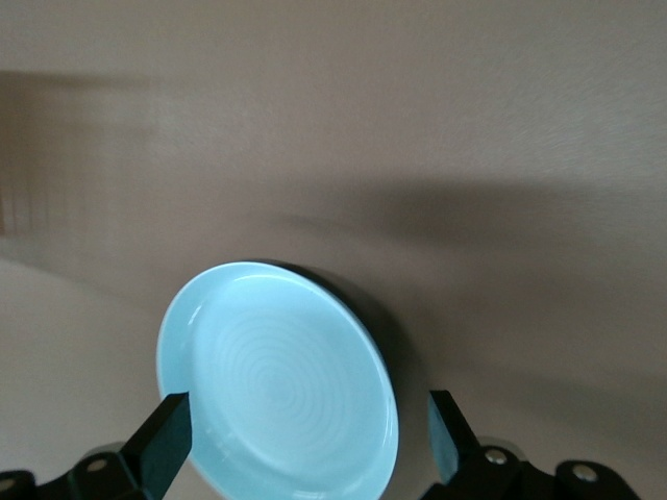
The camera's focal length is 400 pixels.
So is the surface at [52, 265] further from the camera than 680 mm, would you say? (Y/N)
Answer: N
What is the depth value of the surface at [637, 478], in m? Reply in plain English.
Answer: The range from the camera to the surface at [637, 478] is 0.203 m.
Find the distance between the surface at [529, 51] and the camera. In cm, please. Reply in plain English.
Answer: The depth of the surface at [529, 51] is 19.1 cm.
